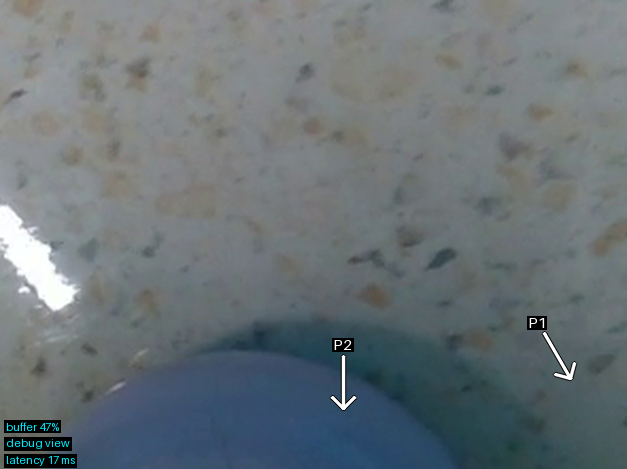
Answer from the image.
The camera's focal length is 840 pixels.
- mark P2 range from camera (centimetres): 7.6
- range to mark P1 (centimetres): 8.6
